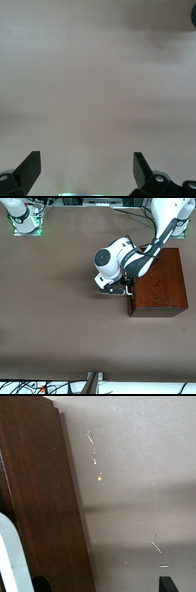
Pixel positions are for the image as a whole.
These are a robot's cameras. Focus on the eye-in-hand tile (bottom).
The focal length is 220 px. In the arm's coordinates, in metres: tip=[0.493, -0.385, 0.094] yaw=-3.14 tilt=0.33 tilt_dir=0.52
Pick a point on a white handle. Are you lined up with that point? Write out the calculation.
White handle: at (7, 563)
Spot straight below the gripper: (124, 529)
Offset right in the picture ~ -0.027 m
Offset up in the picture ~ 0.040 m, after correcting for the viewing angle (in raw pixels, the point is below the landing spot)
Picture right, in the arm's axes = (cos(yaw), sin(yaw)) = (cos(-3.14), sin(-3.14)) = (-1.000, -0.002)
Picture up, in the arm's axes = (-sin(yaw), cos(yaw)) = (0.002, -1.000)
Move = offset right * picture right + offset up * picture up = -0.027 * (-1.000, -0.002) + 0.040 * (0.002, -1.000) = (0.027, -0.040) m
Target = tip + move = (0.493, -0.385) + (0.027, -0.040) = (0.520, -0.425) m
Length of the move = sqrt(0.027**2 + (-0.040)**2) = 0.048 m
Lined up (within 0.02 m)? 0.048 >= 0.02, so no
